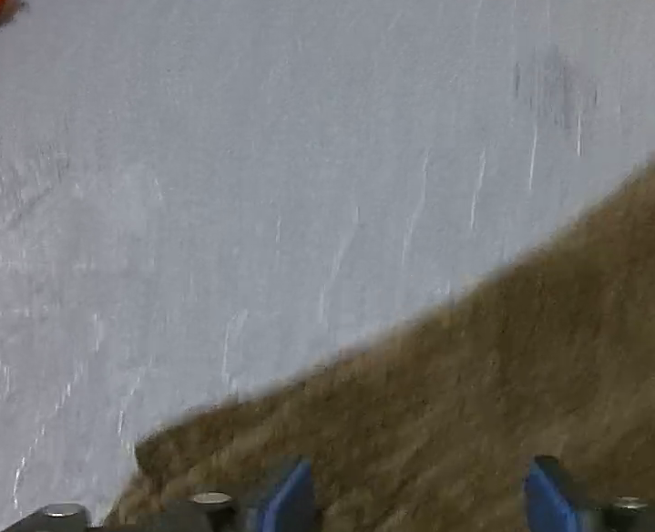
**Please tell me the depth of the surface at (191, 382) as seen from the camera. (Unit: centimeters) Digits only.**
27.5

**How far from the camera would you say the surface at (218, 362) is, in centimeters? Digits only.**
28.4

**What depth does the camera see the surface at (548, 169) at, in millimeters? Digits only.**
389

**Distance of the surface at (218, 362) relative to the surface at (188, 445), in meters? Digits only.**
0.079

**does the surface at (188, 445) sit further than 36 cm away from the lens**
no

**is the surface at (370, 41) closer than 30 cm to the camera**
no

